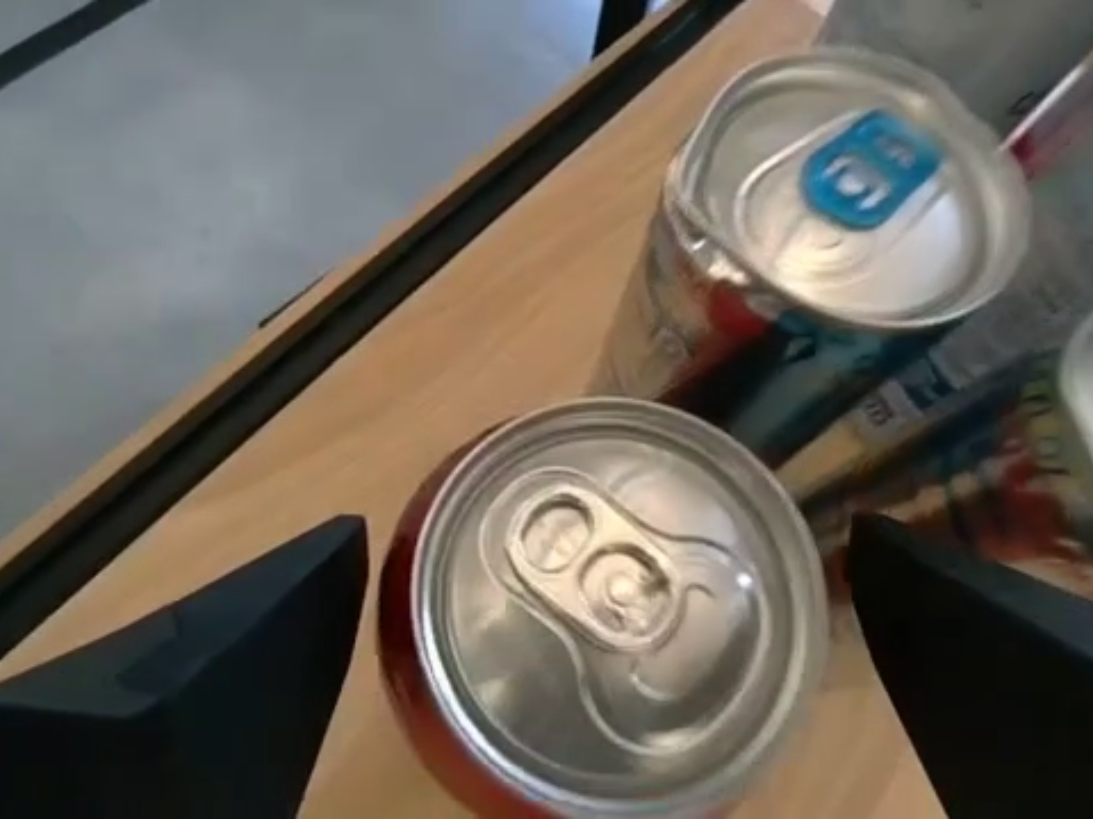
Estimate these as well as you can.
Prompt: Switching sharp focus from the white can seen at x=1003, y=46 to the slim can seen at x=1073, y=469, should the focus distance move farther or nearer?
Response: Nearer.

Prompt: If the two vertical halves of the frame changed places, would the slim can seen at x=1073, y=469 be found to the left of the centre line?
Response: Yes.

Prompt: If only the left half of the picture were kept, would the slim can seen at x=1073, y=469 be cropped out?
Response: Yes.

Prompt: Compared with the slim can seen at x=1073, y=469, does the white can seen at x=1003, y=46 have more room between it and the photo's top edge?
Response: No.

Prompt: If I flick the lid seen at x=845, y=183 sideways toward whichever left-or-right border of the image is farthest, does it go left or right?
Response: Left.

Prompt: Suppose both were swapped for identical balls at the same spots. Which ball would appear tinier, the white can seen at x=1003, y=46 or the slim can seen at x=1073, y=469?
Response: The white can.

